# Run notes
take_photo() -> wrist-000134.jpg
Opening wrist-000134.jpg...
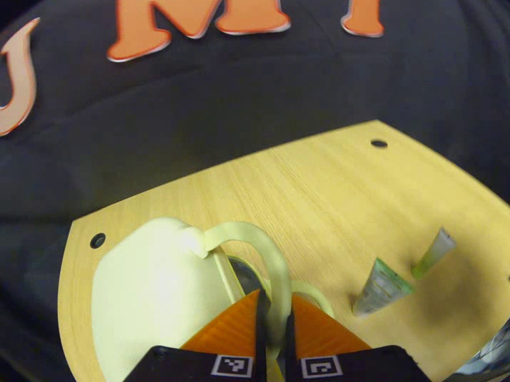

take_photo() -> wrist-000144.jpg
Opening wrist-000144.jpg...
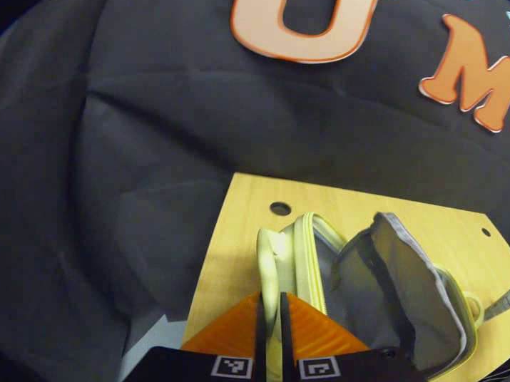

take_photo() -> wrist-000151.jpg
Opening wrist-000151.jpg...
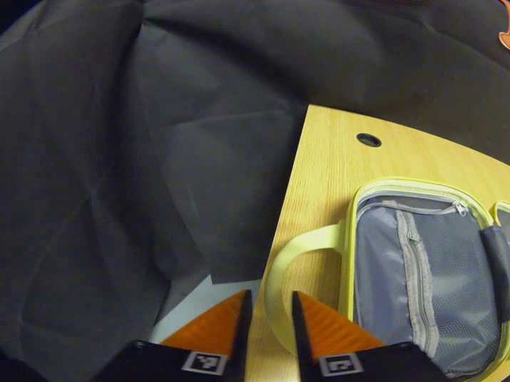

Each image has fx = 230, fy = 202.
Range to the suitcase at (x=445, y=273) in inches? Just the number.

7.6

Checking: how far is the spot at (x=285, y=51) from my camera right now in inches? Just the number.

15.7

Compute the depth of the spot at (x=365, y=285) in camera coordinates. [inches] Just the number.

7.7

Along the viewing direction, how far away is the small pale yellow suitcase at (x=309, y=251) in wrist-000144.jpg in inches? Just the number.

7.1

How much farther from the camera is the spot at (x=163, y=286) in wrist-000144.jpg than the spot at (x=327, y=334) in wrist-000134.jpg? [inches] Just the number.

28.2

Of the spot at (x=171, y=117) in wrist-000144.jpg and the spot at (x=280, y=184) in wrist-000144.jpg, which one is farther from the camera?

spot at (x=280, y=184) in wrist-000144.jpg

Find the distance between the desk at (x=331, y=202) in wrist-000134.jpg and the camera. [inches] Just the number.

17.5

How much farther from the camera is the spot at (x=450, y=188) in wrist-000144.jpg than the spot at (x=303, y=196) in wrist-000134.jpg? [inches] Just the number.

4.3

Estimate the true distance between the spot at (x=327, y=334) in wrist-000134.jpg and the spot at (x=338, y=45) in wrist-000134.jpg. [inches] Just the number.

23.4

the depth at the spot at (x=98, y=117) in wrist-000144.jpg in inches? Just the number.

17.8

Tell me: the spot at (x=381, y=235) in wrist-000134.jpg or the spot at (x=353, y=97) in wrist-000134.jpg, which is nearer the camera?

spot at (x=381, y=235) in wrist-000134.jpg

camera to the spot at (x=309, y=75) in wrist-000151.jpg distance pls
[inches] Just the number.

17.6

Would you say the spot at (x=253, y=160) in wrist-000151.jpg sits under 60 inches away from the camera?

Yes.

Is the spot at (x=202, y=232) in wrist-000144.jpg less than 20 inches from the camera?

No.

